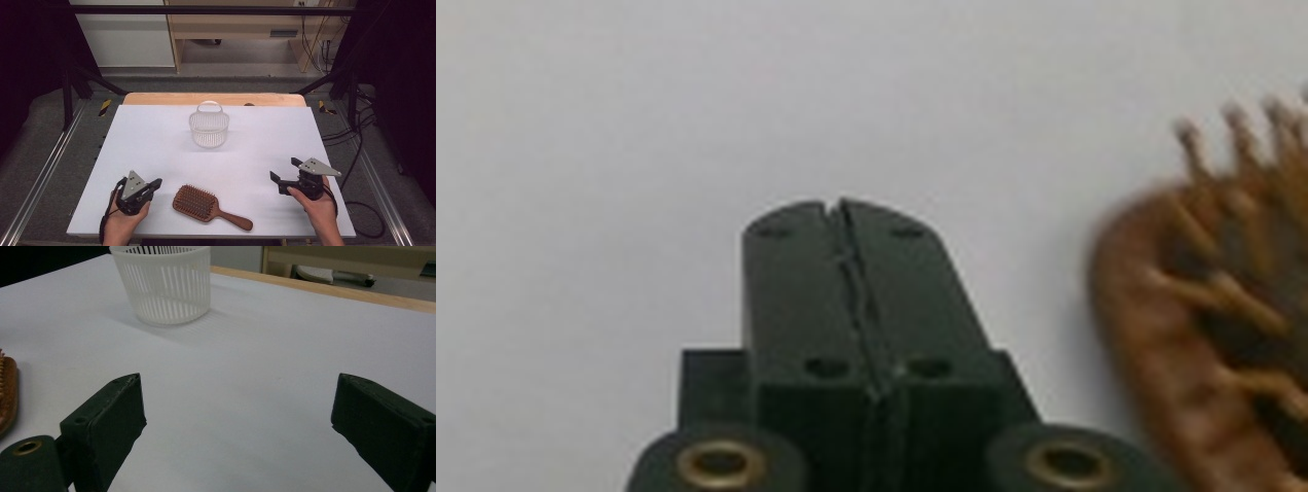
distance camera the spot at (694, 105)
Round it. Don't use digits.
twenty centimetres
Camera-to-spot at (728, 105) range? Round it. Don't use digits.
twenty centimetres
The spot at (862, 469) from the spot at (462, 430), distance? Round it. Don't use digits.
ten centimetres
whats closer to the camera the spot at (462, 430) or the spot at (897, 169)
the spot at (462, 430)
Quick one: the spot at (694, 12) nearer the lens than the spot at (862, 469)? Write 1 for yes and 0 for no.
0
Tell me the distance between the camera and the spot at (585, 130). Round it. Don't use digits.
twenty centimetres
